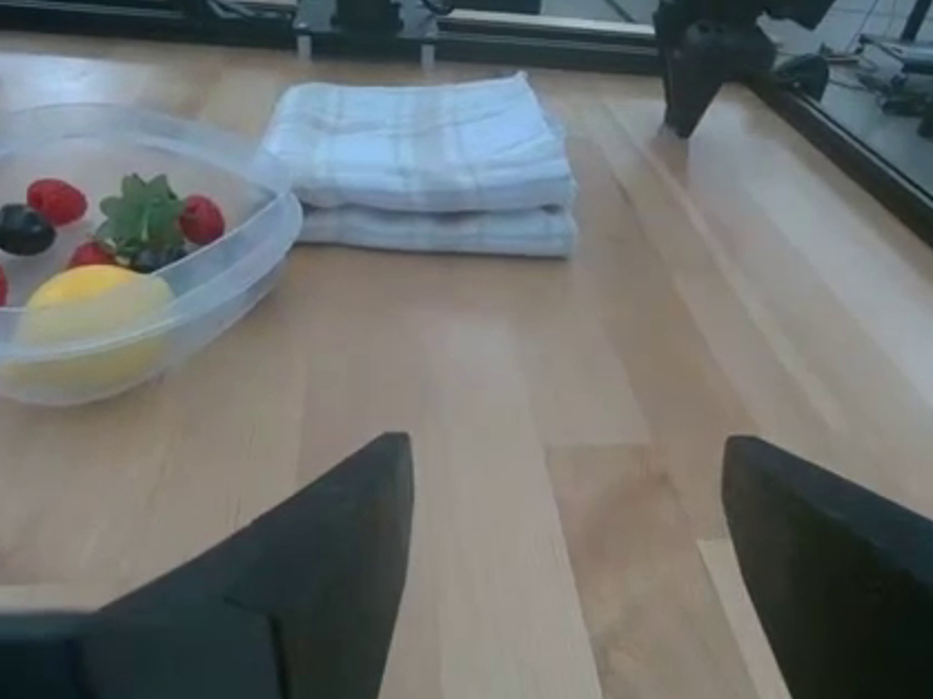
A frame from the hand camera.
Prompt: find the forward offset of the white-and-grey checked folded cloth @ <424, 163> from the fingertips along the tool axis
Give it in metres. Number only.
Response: 0.295

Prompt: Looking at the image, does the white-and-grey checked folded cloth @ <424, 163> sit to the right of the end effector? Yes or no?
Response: No

